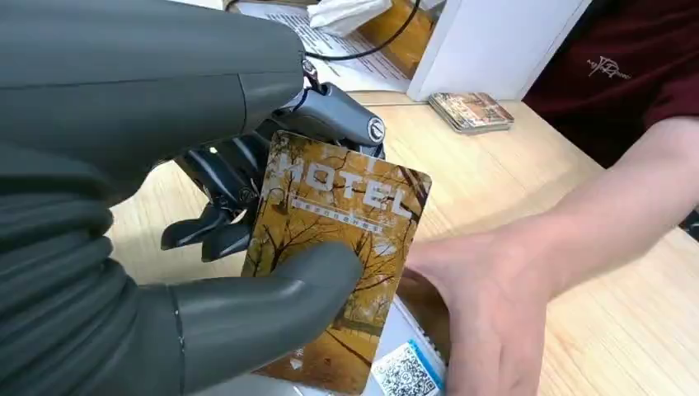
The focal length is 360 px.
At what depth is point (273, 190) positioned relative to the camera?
0.567 feet

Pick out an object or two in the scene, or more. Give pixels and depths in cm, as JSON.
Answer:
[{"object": "hotel card", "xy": [340, 224], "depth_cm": 17.5}]
